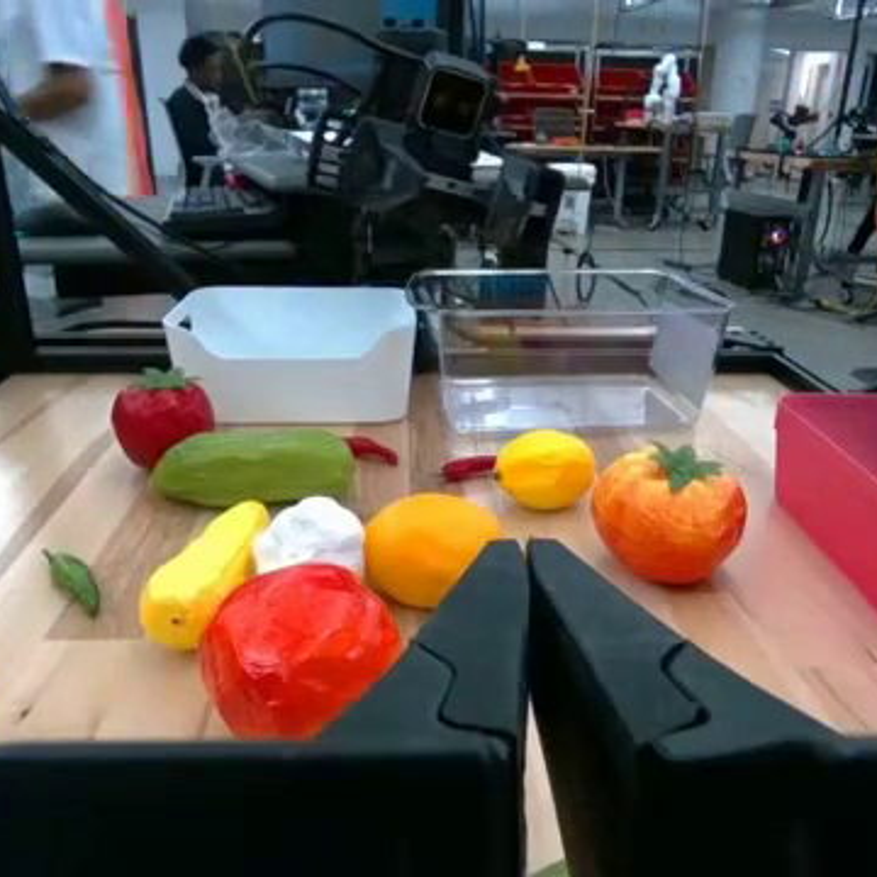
Query: Does the orange tomato located at [668, 503] surpass 3 centimeters in width? Write 1 for yes and 0 for no.
Result: 1
Query: Would you say the red tomato located at [164, 412] or the orange fruit located at [429, 534] is farther from the camera?
Result: red tomato
